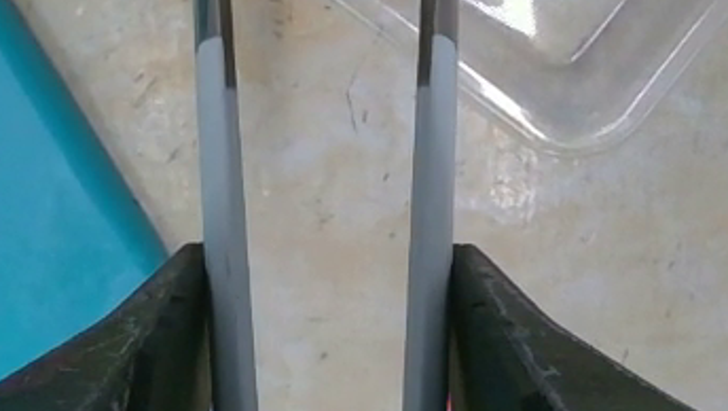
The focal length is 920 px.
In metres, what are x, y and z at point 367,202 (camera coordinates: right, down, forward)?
(0.001, -0.001, 0.262)

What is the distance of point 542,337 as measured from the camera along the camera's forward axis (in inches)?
4.06

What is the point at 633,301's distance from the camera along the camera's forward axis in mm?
280

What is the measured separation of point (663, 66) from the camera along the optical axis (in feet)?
0.83

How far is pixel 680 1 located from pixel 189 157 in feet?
0.47

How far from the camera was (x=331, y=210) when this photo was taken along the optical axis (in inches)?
10.34

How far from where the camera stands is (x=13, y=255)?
249 millimetres

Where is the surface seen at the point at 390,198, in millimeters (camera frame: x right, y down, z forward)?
(7, -2, 262)

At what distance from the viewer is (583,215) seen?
0.27 m

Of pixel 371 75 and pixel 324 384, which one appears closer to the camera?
pixel 371 75

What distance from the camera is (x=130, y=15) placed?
0.24 metres

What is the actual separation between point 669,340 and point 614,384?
0.21 metres

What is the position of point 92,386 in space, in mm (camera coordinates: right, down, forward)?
(-26, 17, 87)

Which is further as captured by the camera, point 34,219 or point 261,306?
point 261,306

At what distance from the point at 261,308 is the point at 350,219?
38 millimetres

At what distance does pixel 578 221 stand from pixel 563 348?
17.3 cm

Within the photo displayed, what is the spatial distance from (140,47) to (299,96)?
4.5 cm

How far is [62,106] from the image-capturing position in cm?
23.9

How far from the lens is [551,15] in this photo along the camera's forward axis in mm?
247

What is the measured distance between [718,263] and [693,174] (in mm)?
30
